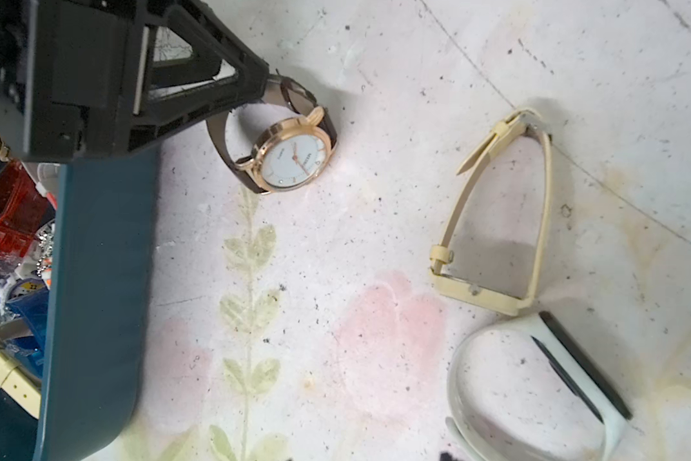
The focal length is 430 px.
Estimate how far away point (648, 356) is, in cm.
16.8
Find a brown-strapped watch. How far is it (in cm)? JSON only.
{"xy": [291, 151], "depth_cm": 19.9}
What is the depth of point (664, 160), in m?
0.168
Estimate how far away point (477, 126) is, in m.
0.196
